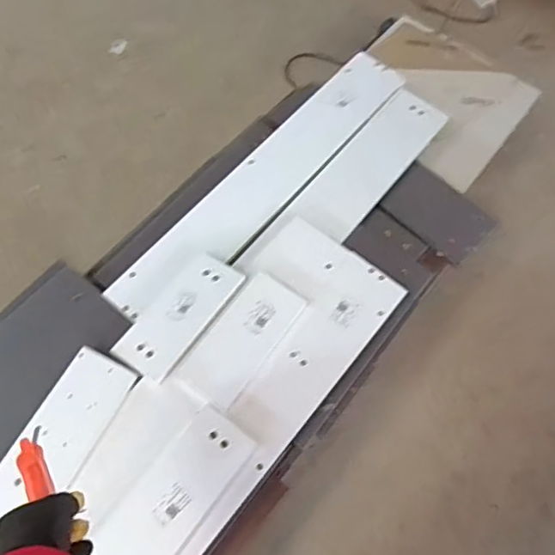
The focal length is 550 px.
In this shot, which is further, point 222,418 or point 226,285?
point 226,285

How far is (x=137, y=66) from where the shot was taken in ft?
5.742

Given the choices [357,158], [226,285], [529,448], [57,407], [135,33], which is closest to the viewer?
[57,407]

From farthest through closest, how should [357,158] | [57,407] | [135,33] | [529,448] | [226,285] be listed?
[135,33] > [529,448] > [357,158] > [226,285] > [57,407]

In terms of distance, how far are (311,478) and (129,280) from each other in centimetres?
59.3

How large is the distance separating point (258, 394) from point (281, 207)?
37.2cm

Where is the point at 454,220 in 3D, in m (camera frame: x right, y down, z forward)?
(0.359, -0.116, 1.125)

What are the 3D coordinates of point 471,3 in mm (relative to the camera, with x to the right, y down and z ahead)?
(646, -915, 1846)

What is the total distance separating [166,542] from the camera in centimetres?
81.9

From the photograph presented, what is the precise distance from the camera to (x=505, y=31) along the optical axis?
1.862 metres

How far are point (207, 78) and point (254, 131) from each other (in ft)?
2.288

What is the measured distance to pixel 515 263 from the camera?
1391mm

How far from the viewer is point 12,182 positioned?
1.520 meters

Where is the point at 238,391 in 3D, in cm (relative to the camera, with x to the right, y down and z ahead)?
(-6.3, 18.2, 88.7)

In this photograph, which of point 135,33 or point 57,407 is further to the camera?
point 135,33

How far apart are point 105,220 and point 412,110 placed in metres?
0.849

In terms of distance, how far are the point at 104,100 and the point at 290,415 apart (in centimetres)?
121.3

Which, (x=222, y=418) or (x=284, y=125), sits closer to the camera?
(x=222, y=418)

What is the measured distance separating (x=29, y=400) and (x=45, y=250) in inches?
23.94

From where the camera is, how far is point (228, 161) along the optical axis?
116.2cm

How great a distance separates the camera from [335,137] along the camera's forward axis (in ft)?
3.767

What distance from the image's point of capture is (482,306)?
136.0 cm

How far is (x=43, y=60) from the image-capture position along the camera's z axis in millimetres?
1735
